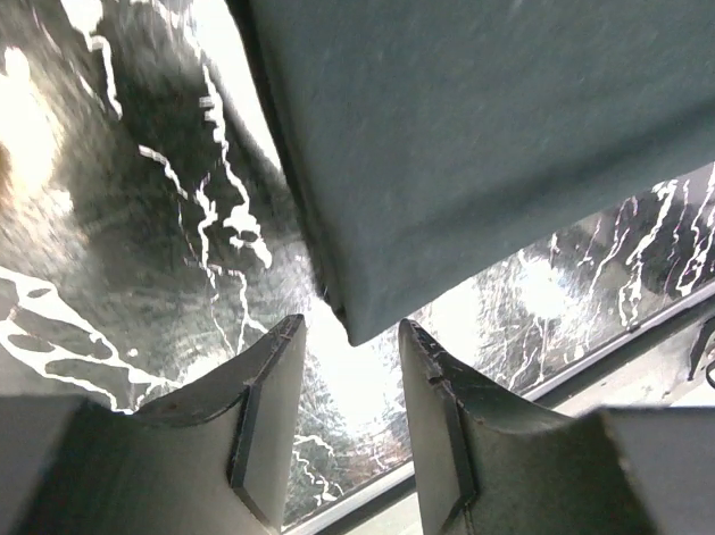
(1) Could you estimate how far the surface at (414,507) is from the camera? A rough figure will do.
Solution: The depth of the surface at (414,507) is 31 cm.
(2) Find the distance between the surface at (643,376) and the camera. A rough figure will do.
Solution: Along the camera's viewing axis, the surface at (643,376) is 37 cm out.
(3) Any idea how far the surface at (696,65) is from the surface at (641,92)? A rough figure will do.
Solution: The Euclidean distance from the surface at (696,65) to the surface at (641,92) measures 3 cm.
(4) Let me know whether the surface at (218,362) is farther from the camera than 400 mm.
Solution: no
